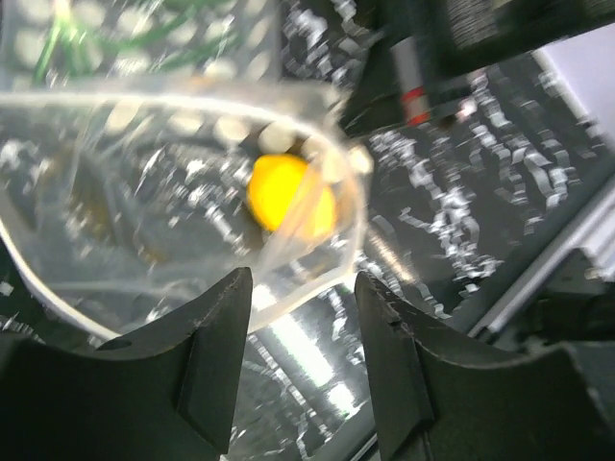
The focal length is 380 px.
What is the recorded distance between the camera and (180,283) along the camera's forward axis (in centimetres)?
34.3

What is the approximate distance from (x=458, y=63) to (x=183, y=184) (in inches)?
10.01

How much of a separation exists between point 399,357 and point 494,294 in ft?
1.311

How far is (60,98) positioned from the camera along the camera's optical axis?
1.087ft

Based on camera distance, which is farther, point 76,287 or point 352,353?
point 352,353

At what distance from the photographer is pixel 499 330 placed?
0.417 meters

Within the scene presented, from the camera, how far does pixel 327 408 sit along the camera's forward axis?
364 mm

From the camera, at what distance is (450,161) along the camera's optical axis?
0.438 m

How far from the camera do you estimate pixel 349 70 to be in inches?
16.45

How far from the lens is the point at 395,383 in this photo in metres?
0.089

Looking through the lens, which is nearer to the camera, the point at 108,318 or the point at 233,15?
the point at 108,318

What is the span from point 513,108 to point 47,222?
532 millimetres

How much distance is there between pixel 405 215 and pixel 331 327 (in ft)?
0.482

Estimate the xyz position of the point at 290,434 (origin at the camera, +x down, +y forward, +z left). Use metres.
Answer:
(0.190, 0.352, 0.017)

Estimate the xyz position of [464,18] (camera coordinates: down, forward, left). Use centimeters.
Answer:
(-11.7, 20.1, -8.4)

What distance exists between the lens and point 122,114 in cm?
34.5

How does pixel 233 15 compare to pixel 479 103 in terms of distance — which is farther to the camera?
pixel 479 103
